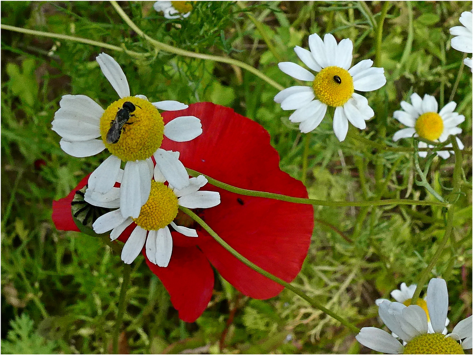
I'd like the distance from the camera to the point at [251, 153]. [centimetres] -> 12.0
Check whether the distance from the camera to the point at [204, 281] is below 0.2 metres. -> Yes
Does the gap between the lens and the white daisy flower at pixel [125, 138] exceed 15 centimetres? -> No
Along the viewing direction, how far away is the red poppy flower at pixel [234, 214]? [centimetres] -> 11.9
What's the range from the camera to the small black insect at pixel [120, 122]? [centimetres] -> 9.0
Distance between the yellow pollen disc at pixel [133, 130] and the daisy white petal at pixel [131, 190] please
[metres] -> 0.010
